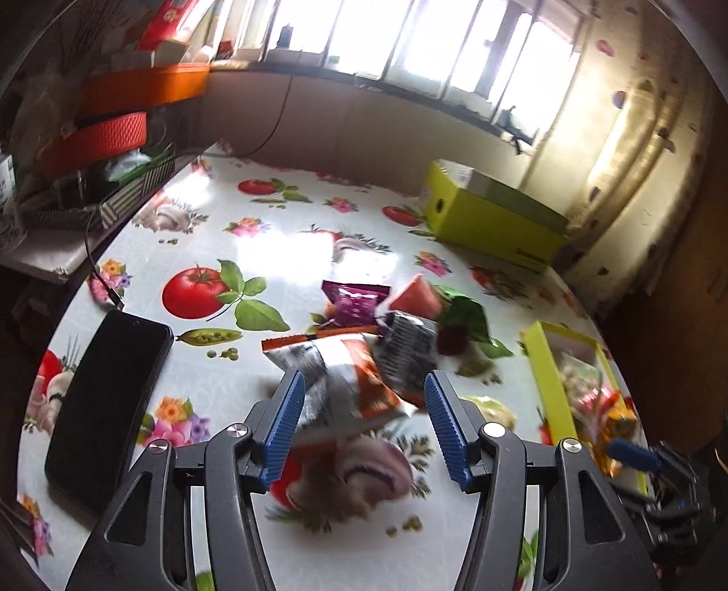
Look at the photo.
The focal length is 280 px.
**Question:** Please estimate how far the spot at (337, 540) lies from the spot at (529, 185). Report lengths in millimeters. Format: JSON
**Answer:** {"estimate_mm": 722}

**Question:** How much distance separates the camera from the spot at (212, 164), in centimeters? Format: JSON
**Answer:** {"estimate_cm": 38.1}

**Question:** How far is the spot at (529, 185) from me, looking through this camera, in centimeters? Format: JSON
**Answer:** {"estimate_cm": 53.4}

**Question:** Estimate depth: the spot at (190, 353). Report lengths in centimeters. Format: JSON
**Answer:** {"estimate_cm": 18.6}

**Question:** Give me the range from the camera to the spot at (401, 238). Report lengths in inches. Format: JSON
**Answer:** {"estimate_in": 15.7}

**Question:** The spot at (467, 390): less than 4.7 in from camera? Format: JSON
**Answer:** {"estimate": false}

